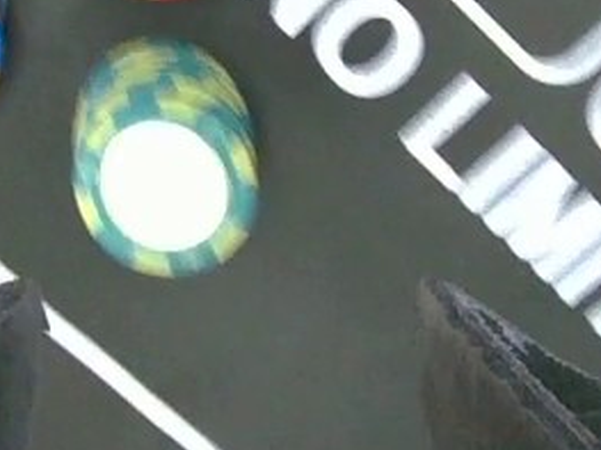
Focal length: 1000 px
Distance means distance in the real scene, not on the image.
Kindly provide the distance between the spot at pixel (x=321, y=190) and the spot at pixel (x=316, y=412).
6.0 centimeters
I want to know how far the spot at pixel (x=321, y=190) is from the camera.
23.6 centimeters
Need depth of the spot at pixel (x=327, y=364) from the camera.
25.2 centimeters
In terms of distance from the camera, does the spot at pixel (x=23, y=355) exceed the spot at pixel (x=490, y=76)? Answer yes or no.
no
If I'm looking through this camera, how far away is the spot at pixel (x=263, y=113)?
23.0 centimeters
Give the depth of the spot at pixel (x=497, y=288) relative to the camera.
24.5 centimeters
